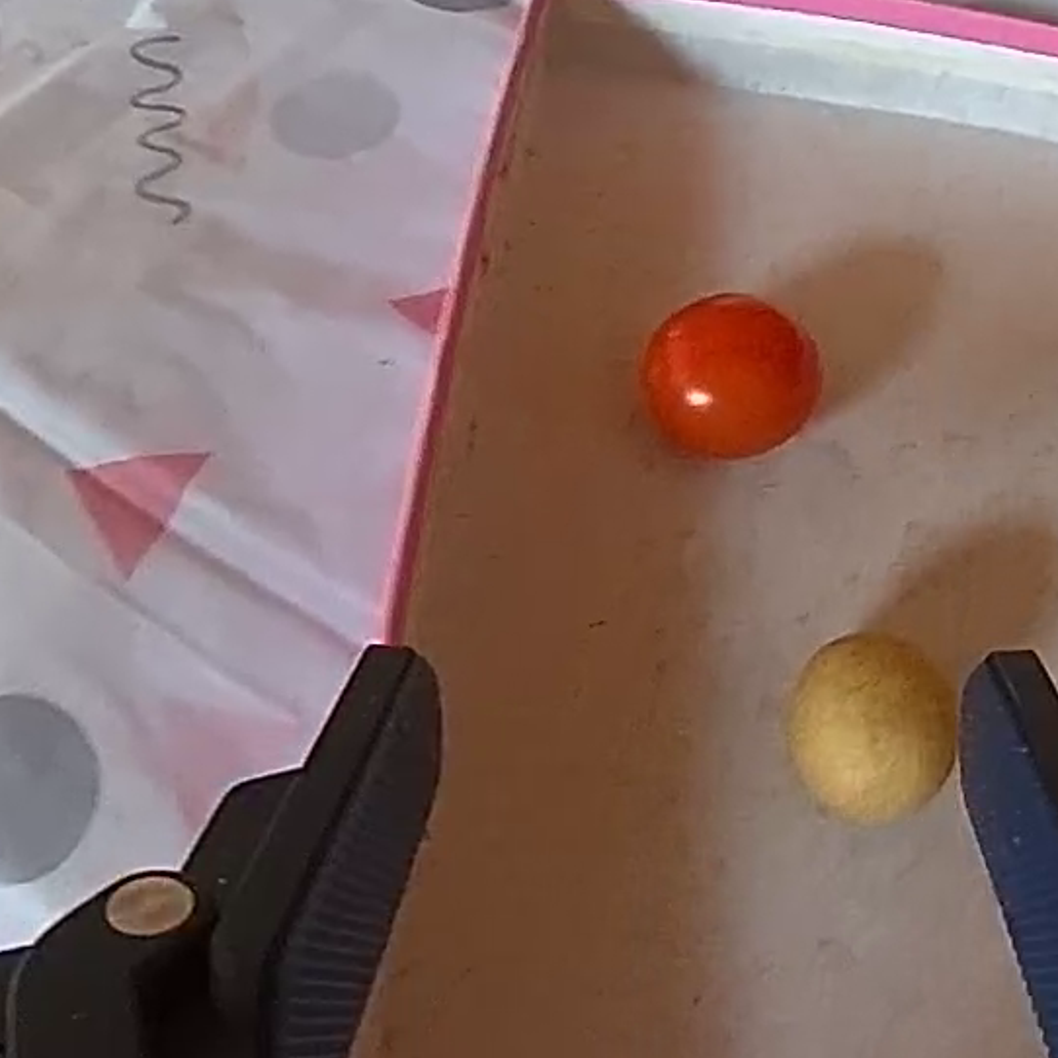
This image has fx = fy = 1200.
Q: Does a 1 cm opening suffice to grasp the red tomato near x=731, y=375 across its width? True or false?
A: False
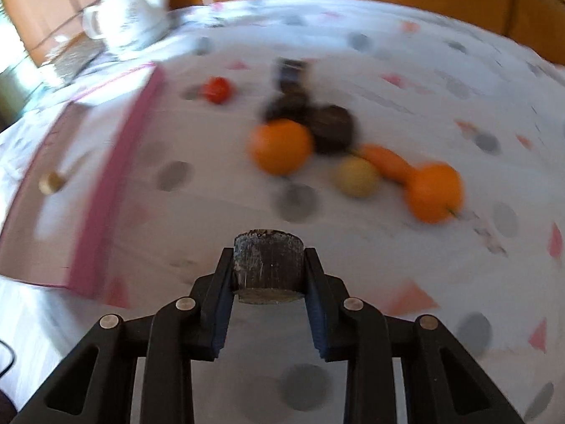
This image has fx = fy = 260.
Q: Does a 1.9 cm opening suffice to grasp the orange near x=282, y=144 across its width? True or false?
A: False
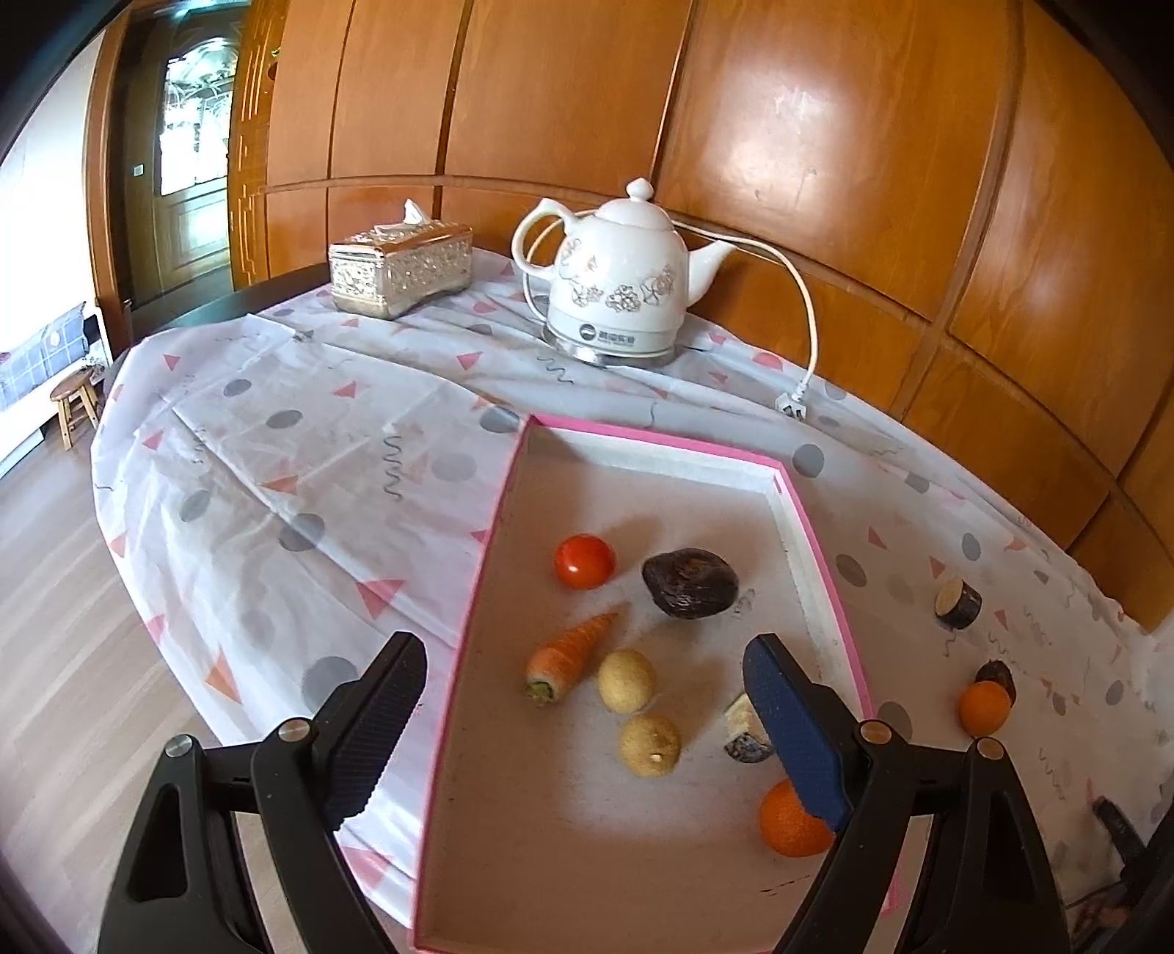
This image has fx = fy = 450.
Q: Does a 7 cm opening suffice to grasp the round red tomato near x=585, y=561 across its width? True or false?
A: True
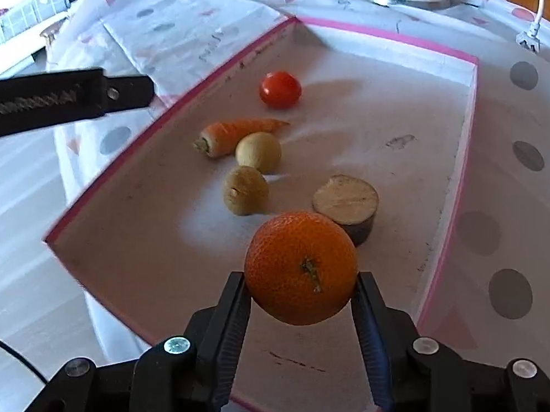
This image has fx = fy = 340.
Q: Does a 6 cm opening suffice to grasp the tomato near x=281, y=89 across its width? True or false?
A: True
